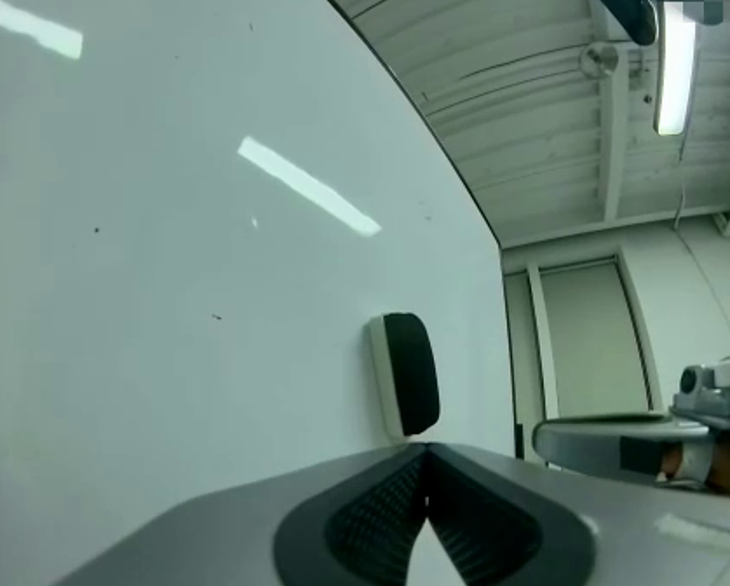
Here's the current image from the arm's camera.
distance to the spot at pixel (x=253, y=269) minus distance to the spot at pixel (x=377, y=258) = -3.9 in
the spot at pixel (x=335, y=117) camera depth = 10.5 in
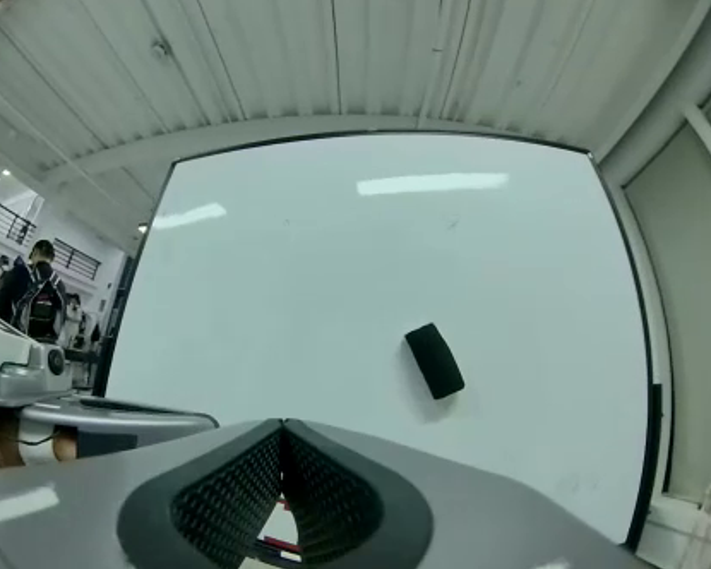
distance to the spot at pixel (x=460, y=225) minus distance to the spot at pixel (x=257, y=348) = 2.7 in
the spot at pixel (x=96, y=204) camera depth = 83.9 in
